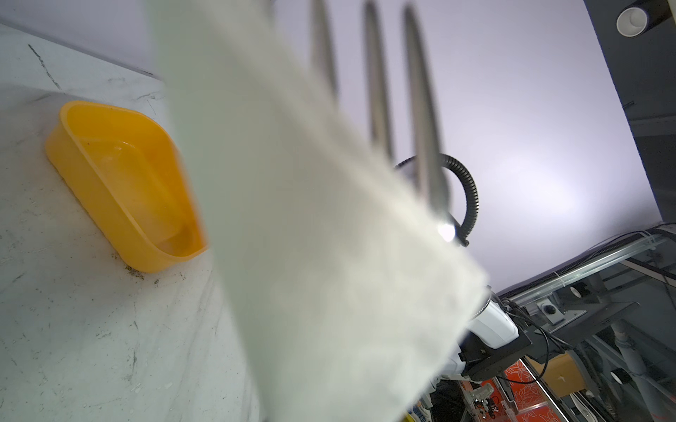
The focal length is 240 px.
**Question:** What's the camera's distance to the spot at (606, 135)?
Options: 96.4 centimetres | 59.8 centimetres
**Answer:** 59.8 centimetres

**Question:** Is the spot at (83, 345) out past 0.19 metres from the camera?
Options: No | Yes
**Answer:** Yes

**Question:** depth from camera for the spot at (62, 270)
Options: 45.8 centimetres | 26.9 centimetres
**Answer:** 26.9 centimetres

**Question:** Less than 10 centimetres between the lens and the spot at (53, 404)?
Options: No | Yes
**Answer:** No

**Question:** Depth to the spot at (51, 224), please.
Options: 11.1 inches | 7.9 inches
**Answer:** 11.1 inches

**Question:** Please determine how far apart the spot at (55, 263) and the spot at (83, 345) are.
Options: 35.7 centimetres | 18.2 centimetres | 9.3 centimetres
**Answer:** 9.3 centimetres

